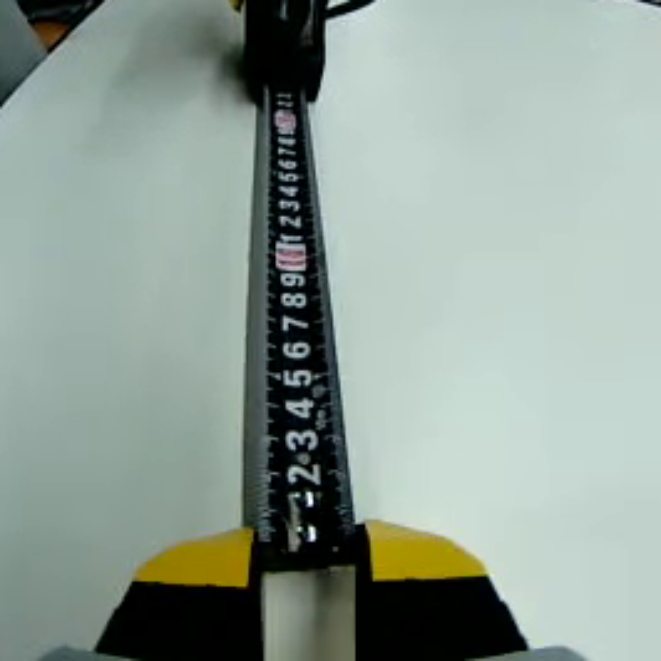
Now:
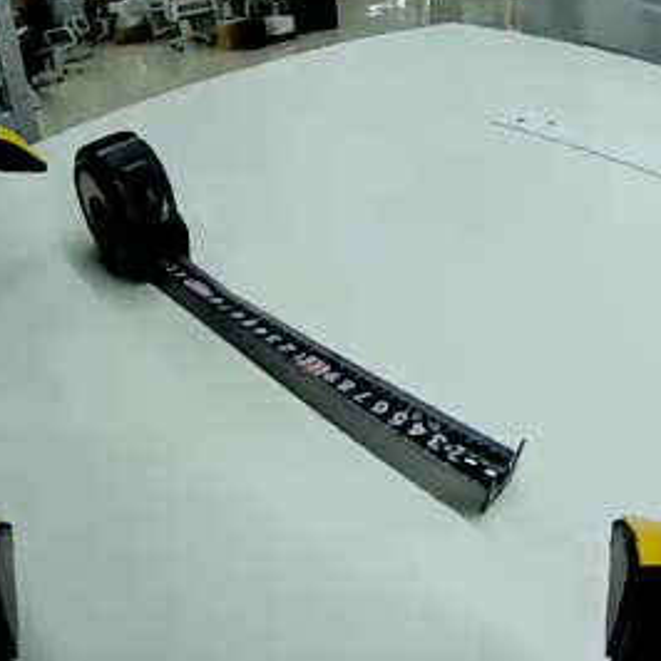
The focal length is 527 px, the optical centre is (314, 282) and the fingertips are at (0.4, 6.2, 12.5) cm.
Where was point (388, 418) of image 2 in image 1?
[287, 370]
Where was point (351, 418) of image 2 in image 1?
[255, 339]
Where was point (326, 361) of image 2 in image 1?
[308, 259]
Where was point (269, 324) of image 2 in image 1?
[305, 189]
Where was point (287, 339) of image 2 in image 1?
[302, 213]
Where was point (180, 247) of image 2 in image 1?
[307, 81]
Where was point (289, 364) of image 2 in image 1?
[270, 239]
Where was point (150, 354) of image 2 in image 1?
[193, 163]
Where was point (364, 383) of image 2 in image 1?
[312, 310]
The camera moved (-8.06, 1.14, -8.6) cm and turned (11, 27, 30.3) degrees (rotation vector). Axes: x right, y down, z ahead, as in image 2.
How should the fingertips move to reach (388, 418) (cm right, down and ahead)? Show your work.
Same point in image 1: (287, 370)
Lens distortion: small
Corrected for the turn = (287, 370) rotated by (-11, -27, -30.3) degrees = (106, 569)
Shift in x = 106 - 388 = -282 px
Pixels from centre = 106 - 314 = -208 px
Depth = (focal length * move right - pixels from centre * move ahead) / shift = (527 * (-8.06) - (-208) * (-8.6)) / (-282) = (-4247.62 - 1788.8) / (-282) = -6036.42 / (-282) = 21.4 cm
Right of the camera ≈ 3.1 cm
Down from the camera ≈ 5.7 cm
From the fingertips = (right, down, depth) - fingertips = (3.1, 5.7, 21.4) - (0.4, 6.2, 12.5) = (2.7, -0.5, 8.9) cm
If I closed now, would that point be between the fingertips? no
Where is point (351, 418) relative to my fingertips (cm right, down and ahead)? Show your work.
Same point in image 1: (255, 339)
Lens distortion: small
Corrected for the turn = (255, 339) rotated by (-11, -27, -30.3) degrees = (50, 563)
Shift in x = 50 - 351 = -301 px
Pixels from centre = 50 - 314 = -264 px
Depth = (focal length * move right - pixels from centre * move ahead) / shift = (527 * (-8.06) - (-264) * (-8.6)) / (-301) = (-4247.62 - 2270.4) / (-301) = -6518.02 / (-301) = 21.7 cm
Right of the camera ≈ 1.5 cm
Down from the camera ≈ 5.8 cm
From the fingertips = (right, down, depth) - fingertips = (1.5, 5.8, 21.7) - (0.4, 6.2, 12.5) = (1.1, -0.4, 9.2) cm
If I closed now, would that point be between the fingertips? no
